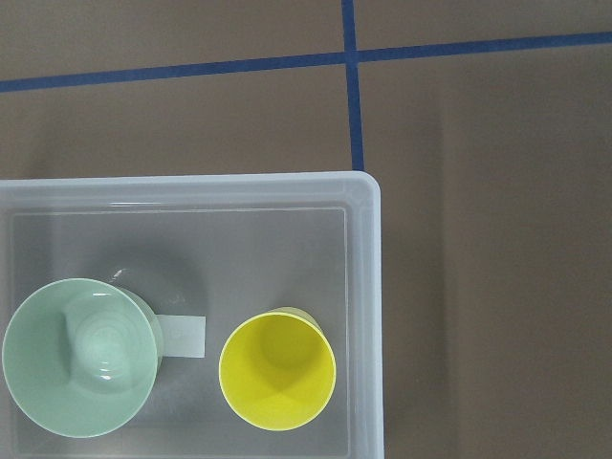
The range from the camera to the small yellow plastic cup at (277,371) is thirty-six centimetres.
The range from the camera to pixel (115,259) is thirty-eight centimetres.
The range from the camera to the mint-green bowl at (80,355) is thirty-seven centimetres.
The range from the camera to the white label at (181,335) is thirty-seven centimetres.
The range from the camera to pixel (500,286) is thirty-seven centimetres.
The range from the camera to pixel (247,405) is thirty centimetres.
